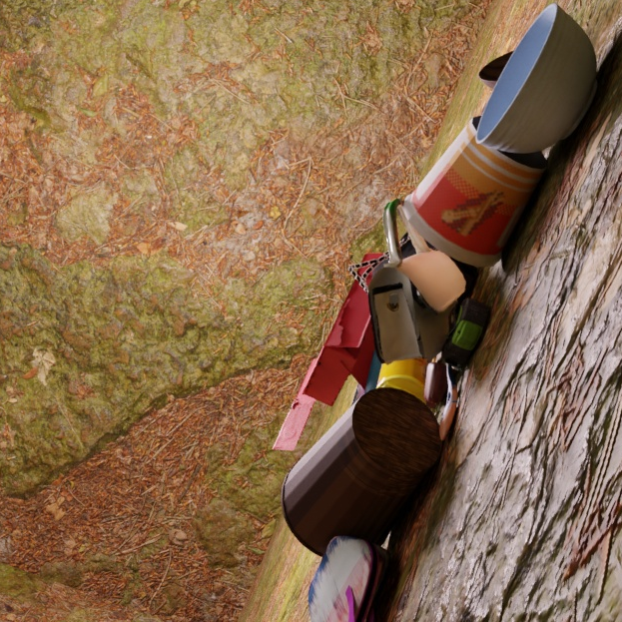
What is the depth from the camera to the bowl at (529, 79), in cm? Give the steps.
Edge pixels: (570, 15), (494, 149)
Actual span across the view ≈ 15.0 cm
Span in pixels = sqrt((570 - 494)^2 + (149 - 15)^2) = 154 px
Focal length ≈ 920 px
Depth = focal length * actual span / span in pixels = 920 * 15.0 / 154 = 89.6 cm
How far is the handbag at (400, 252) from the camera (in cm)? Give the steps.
Edge pixels: (352, 265), (472, 291)
Actual span across the view ≈ 15.6 cm
Span in pixels = sqrt((472 - 352)^2 + (291 - 265)^2) = 123 px
Depth = focal length * actual span / span in pixels = 920 * 15.6 / 123 = 116.7 cm
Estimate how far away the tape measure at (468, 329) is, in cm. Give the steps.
Edge pixels: (479, 301), (453, 366)
Actual span across the view ≈ 7.4 cm
Span in pixels = sqrt((479 - 453)^2 + (366 - 301)^2) = 70 px
Depth = focal length * actual span / span in pixels = 920 * 7.4 / 70 = 97.3 cm
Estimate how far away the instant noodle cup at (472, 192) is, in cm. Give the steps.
Edge pixels: (478, 117), (412, 245)
Actual span across the view ≈ 15.6 cm
Span in pixels = sqrt((478 - 412)^2 + (245 - 117)^2) = 144 px
Depth = focal length * actual span / span in pixels = 920 * 15.6 / 144 = 99.7 cm
